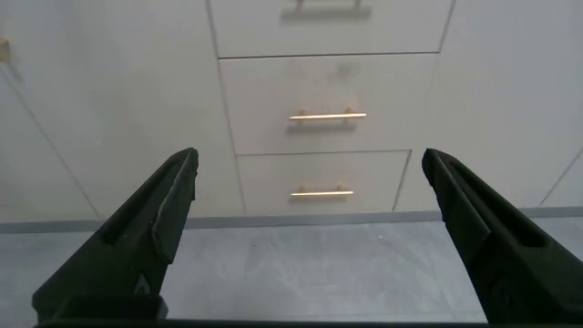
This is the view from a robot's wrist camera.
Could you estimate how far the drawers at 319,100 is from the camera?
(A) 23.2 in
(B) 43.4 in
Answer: A
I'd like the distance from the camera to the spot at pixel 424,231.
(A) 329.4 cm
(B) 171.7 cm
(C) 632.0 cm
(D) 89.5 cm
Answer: D
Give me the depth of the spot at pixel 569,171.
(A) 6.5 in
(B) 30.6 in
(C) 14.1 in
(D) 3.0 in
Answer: B
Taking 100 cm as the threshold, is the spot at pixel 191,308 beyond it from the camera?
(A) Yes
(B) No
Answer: B
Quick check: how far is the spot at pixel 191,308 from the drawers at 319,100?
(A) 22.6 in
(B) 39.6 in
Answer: A
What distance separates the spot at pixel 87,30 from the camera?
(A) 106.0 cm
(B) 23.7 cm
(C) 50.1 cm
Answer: C
